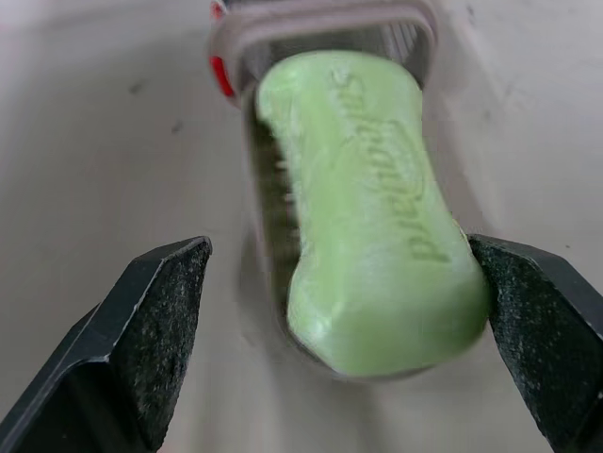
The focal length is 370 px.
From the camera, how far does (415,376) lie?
0.092m

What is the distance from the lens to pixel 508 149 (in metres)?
0.125

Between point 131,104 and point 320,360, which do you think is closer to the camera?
point 320,360

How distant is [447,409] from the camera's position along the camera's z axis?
0.286 feet

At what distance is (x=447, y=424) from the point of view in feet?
0.281

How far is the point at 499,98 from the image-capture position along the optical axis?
0.135 metres

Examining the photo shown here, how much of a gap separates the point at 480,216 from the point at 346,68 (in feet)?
0.204

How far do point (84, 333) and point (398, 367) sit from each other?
58 millimetres

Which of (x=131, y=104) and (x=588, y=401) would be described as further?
(x=131, y=104)

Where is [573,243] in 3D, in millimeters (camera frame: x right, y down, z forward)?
(81, 5, 108)

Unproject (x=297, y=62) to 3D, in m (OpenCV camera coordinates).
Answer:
(-0.001, -0.046, 0.102)

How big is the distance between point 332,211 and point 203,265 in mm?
38

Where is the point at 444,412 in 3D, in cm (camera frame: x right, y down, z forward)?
(3.4, 4.5, 8.7)

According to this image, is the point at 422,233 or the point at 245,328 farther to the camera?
the point at 245,328

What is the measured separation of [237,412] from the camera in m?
0.095

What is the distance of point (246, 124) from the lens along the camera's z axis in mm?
116

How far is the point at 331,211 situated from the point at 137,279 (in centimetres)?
4.3

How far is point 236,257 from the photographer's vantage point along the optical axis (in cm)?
11.4

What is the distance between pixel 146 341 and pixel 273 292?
0.036 metres

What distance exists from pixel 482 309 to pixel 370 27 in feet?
0.278

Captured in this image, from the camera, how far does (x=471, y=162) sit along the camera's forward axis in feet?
0.408

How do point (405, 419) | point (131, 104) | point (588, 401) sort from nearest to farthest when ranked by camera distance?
point (588, 401)
point (405, 419)
point (131, 104)

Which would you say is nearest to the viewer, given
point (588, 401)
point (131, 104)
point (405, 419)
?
point (588, 401)
